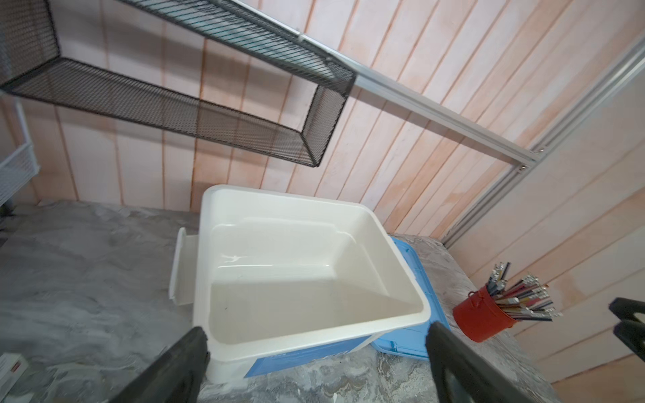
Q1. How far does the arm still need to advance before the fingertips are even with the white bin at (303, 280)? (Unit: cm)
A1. 31.4 cm

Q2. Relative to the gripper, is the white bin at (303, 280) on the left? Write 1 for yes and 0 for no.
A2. 1

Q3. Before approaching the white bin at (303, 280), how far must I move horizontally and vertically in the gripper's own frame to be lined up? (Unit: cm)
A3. left: 2.3 cm, down: 26.7 cm

